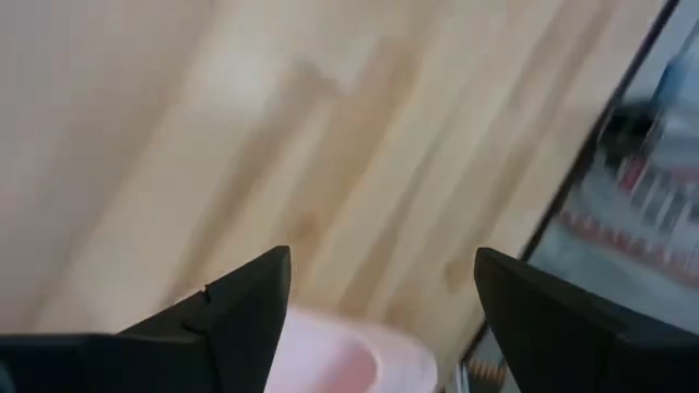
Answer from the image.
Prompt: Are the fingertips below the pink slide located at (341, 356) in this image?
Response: no

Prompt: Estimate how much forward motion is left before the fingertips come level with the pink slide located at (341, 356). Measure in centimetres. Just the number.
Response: 12.3

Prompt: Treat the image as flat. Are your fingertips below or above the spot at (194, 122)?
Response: below

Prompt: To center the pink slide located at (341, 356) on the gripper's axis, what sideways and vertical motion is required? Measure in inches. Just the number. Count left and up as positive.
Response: (0.8, -6.1)

